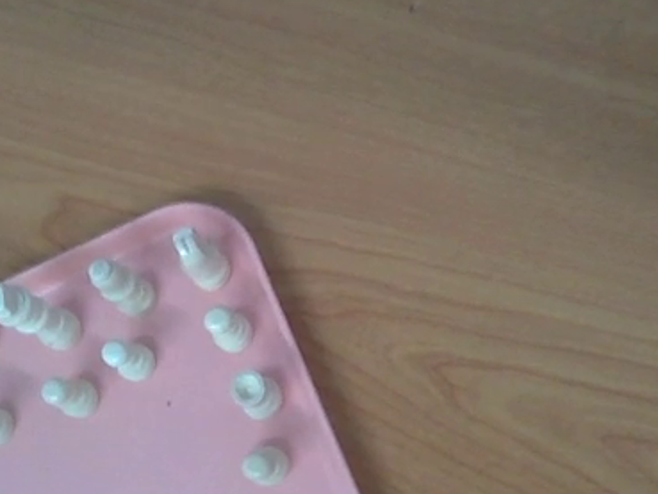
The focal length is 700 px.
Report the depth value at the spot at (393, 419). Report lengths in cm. 27.4 centimeters.
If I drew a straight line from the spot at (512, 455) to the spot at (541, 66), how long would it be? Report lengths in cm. 16.9 centimeters.
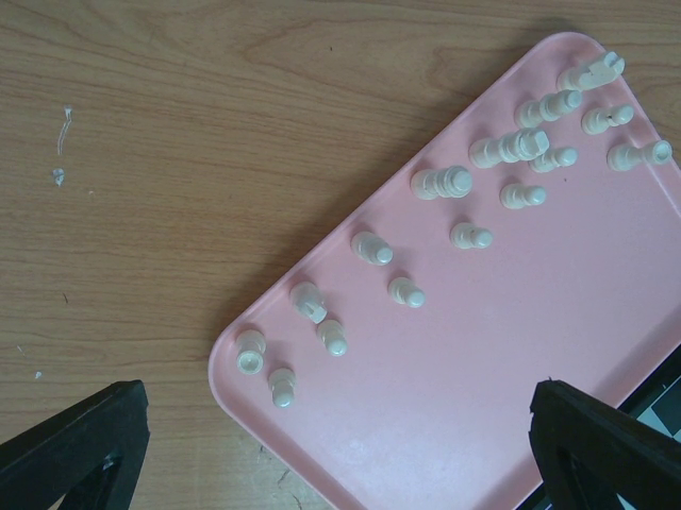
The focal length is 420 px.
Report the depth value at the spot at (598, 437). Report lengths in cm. 7.0 centimeters.
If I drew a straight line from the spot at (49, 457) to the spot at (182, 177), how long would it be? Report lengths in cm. 18.0 centimeters.
